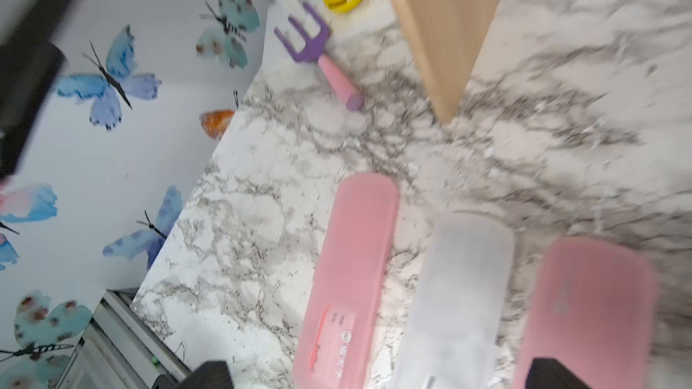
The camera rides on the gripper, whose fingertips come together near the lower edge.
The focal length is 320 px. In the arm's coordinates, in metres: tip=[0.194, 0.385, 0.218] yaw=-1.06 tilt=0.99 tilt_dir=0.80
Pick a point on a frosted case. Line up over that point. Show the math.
Frosted case: at (445, 362)
Where the gripper would land: (472, 375)
Error right in the picture ≈ -0.022 m
Error up in the picture ≈ 0.009 m
Picture right, in the arm's axes = (cos(yaw), sin(yaw)) = (cos(-1.06), sin(-1.06)) = (0.489, -0.872)
Picture up, in the arm's axes = (-sin(yaw), cos(yaw)) = (0.872, 0.489)
Move = error right × picture right + error up × picture up = -0.022 × (0.489, -0.872) + 0.009 × (0.872, 0.489) = (-0.003, 0.024) m
Goal = tip + move = (0.194, 0.385) + (-0.003, 0.024) = (0.191, 0.409) m
Length of the move = √((-0.003)² + 0.024²) = 0.024 m
Lined up already (within 0.02 m)? 0.024 ≥ 0.02, so no
